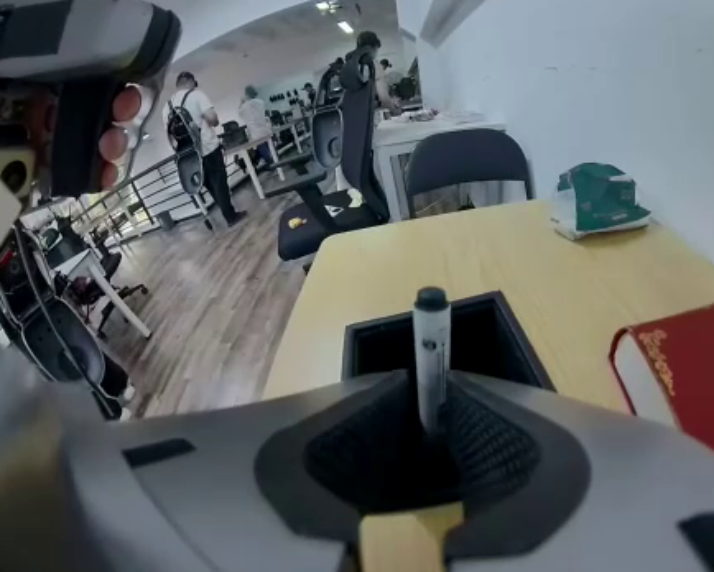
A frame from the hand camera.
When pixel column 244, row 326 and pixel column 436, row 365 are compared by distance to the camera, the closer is pixel column 436, row 365.
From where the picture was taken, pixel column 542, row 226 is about 322 mm away.
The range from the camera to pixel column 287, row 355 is 309 mm.
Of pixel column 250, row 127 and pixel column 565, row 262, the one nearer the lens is pixel column 565, row 262.
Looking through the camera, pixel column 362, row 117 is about 923 mm away.
